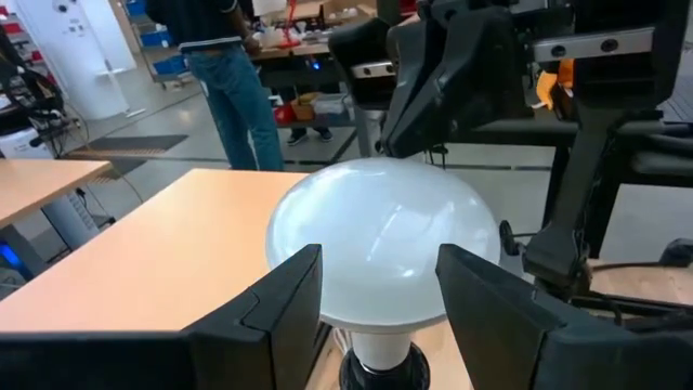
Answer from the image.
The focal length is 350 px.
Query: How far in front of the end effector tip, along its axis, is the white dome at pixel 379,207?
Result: 1.5in
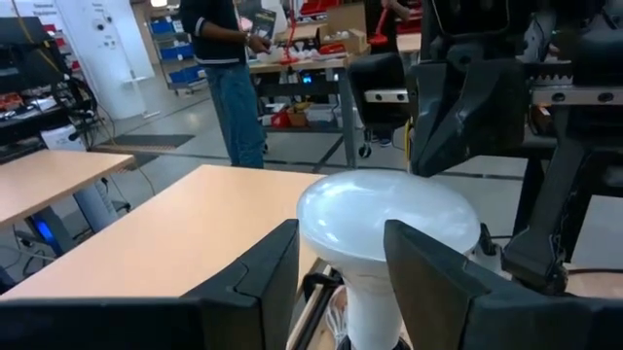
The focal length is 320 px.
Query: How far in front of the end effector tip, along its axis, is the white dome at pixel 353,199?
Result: 2.2in
